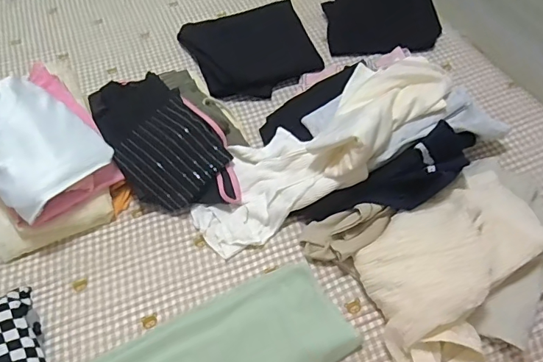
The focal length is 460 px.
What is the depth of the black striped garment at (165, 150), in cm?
83.7
